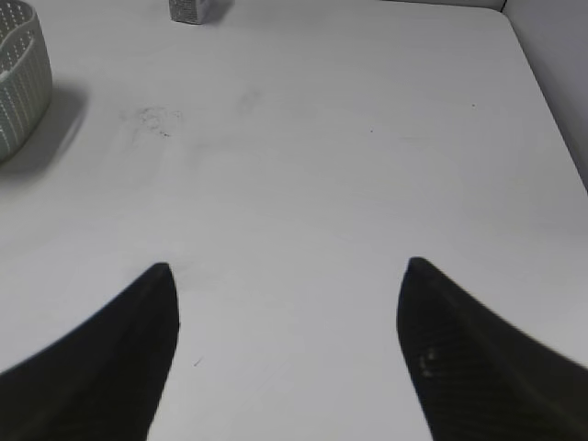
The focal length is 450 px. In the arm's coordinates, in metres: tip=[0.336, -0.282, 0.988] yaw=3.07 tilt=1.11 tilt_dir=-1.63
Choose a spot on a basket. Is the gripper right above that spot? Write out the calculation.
Basket: pixel (19, 79)
Spot straight below the gripper: below the image
Offset right in the image ≈ -0.224 m
Offset up in the image ≈ 0.267 m
Image right, in the arm's axes = (cos(yaw), sin(yaw)) = (cos(3.07), sin(3.07)) = (-0.997, 0.072)
Image up, in the arm's axes = (-sin(yaw), cos(yaw)) = (-0.072, -0.997)
Move = offset right × image right + offset up × image up = -0.224 × (-0.997, 0.072) + 0.267 × (-0.072, -0.997) = (0.204, -0.282) m
New position = tip + move = (0.336, -0.282) + (0.204, -0.282) = (0.540, -0.564) m
Length of the move = √(0.204² + (-0.282)²) = 0.348 m
Lined up (within 0.02 m)? 0.348 ≥ 0.02, so no
